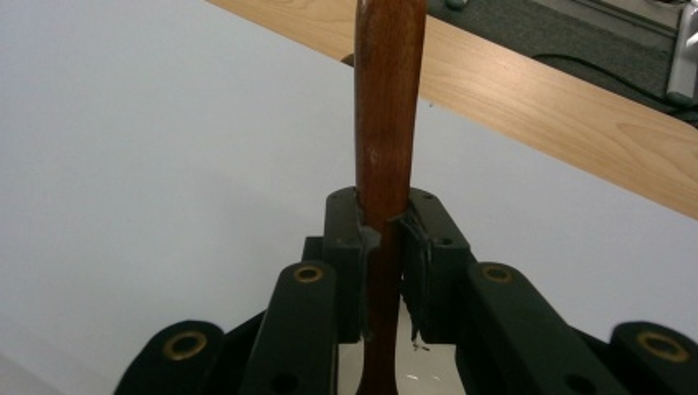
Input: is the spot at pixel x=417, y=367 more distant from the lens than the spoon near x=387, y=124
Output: Yes.
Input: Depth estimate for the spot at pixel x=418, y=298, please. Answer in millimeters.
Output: ~82 mm.
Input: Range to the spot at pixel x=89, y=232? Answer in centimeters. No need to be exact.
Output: ~19 cm.
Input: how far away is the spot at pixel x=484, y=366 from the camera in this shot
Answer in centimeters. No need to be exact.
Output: ~7 cm.
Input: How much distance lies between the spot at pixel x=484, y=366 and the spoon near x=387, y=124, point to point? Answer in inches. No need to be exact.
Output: ~2 in.
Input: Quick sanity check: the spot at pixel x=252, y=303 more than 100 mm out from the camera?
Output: Yes.
